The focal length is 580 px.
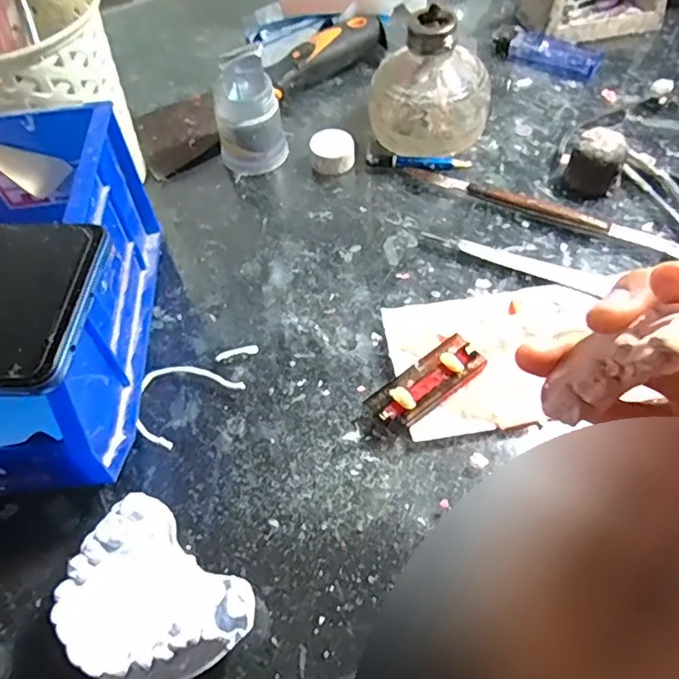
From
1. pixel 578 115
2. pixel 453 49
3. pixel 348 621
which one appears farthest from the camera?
pixel 578 115

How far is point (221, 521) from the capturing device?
25.3cm

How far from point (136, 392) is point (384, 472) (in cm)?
12.6

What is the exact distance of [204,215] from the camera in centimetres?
36.3

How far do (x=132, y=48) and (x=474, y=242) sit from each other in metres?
0.34

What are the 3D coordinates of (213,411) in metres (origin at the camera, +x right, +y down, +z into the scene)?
(-0.062, 0.035, 0.283)

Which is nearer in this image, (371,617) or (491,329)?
(371,617)

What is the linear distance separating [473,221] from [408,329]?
93 mm

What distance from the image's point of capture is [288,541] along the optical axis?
24.7 centimetres

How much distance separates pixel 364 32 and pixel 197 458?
1.130 ft

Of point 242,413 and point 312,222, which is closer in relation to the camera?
point 242,413

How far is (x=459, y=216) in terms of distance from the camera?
0.35 meters

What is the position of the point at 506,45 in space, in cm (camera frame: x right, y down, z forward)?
(12.8, -22.4, 44.3)

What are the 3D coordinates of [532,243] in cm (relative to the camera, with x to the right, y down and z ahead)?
(11.1, -5.5, 33.3)

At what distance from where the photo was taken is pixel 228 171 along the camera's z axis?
0.38m

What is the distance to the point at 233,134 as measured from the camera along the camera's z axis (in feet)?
1.19

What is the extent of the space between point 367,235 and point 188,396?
0.14 metres

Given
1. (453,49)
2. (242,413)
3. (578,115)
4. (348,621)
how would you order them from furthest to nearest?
(578,115) > (453,49) > (242,413) > (348,621)

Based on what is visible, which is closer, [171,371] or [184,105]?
[171,371]

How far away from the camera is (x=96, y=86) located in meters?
0.31

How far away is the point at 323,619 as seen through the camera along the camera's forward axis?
228 mm

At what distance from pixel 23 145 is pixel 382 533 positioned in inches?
10.18

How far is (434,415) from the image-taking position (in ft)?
0.89
